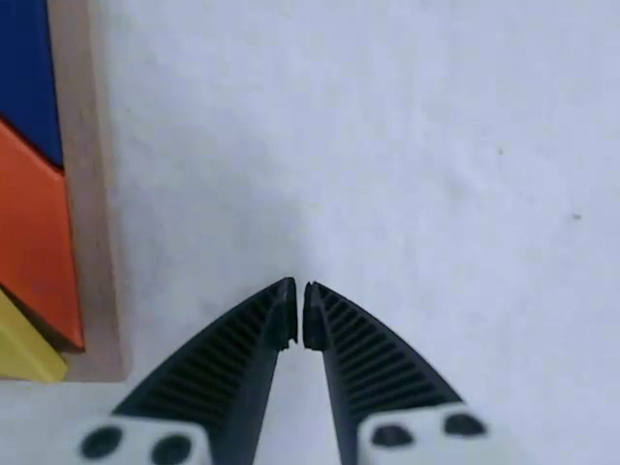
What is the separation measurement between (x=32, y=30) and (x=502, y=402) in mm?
167

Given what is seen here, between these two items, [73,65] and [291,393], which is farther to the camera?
[291,393]

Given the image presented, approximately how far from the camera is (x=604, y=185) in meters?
0.123

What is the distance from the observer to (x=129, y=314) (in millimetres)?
131

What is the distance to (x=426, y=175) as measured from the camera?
121mm

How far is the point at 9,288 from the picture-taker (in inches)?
4.60

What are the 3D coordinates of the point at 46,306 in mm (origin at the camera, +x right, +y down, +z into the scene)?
(-75, 20, 119)

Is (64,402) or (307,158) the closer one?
(307,158)

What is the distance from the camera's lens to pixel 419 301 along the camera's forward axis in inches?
5.19

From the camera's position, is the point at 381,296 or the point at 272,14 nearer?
the point at 272,14

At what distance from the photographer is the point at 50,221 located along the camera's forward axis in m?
0.113

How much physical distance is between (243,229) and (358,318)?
0.042 metres

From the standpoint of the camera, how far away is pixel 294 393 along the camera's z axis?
0.460 feet

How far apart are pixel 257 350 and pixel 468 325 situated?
0.226 ft

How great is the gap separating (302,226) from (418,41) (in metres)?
0.057

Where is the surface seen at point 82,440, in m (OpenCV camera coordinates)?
(-0.040, 0.035, 0.073)

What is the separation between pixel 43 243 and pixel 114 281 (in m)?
0.021

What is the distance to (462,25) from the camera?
0.110 metres

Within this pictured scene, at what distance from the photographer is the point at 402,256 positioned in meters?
0.128

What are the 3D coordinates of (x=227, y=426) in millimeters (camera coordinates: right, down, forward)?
(-17, 36, 81)
